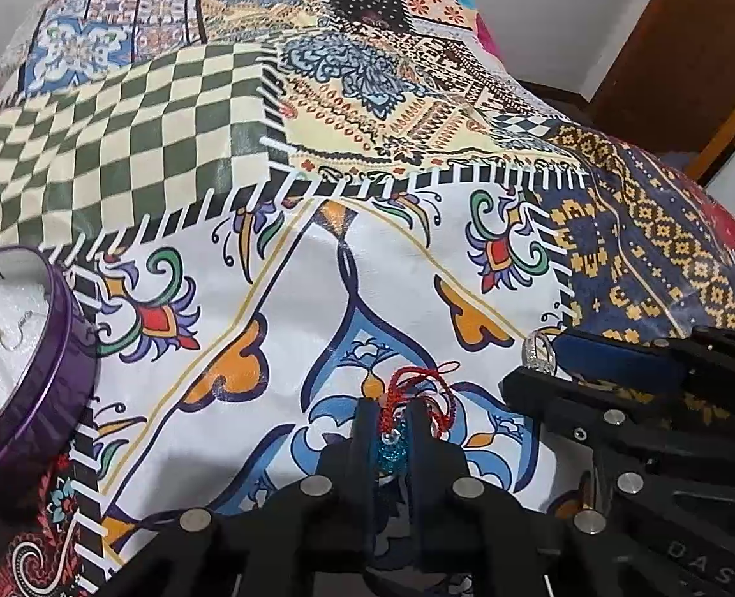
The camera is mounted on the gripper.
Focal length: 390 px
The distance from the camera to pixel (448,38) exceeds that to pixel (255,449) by 41 cm.
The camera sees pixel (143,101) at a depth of 14 cm.
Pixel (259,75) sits 15 cm from the camera.
